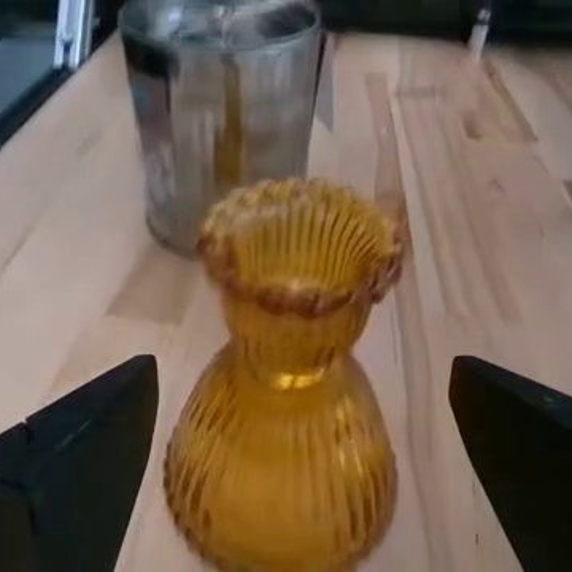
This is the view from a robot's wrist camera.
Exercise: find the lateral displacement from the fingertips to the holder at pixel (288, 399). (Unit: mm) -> Left 5 millimeters
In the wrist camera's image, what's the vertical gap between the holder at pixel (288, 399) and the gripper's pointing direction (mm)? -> Down 8 millimeters
